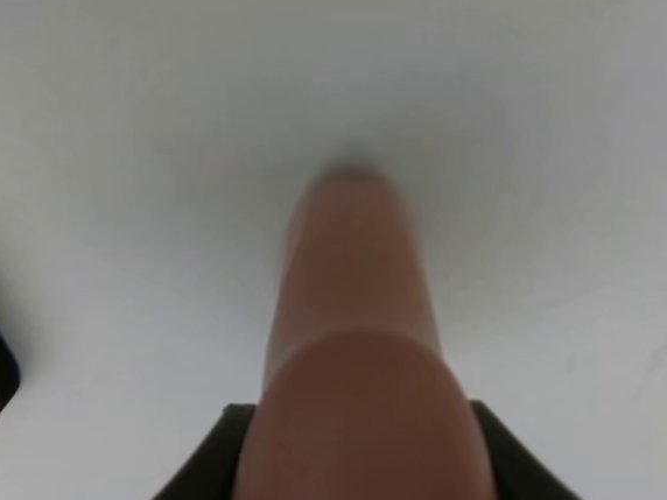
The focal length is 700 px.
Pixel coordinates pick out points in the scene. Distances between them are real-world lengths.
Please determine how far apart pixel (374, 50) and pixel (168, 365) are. 79 mm
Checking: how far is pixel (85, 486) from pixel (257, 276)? 66 mm
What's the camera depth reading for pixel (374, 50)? 134 mm
